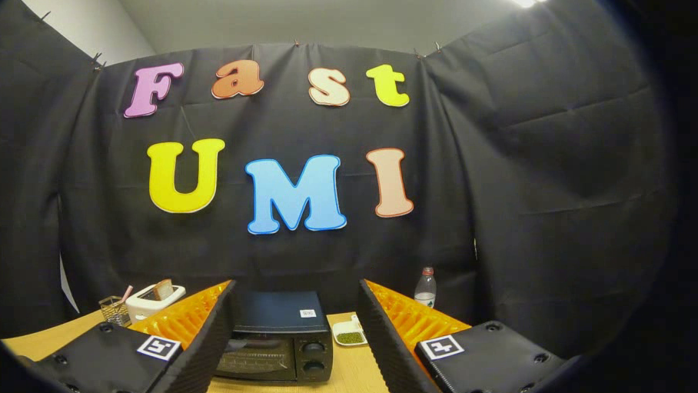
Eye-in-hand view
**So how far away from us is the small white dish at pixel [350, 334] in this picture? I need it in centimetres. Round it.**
It's 60 cm away.

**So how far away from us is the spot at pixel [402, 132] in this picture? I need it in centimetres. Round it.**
It's 108 cm away.

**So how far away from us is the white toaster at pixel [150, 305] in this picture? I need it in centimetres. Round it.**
It's 40 cm away.

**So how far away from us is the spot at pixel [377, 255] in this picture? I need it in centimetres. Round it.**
It's 93 cm away.

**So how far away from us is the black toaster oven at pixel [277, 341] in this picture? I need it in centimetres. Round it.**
It's 34 cm away.

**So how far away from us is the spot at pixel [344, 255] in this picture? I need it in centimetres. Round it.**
It's 90 cm away.

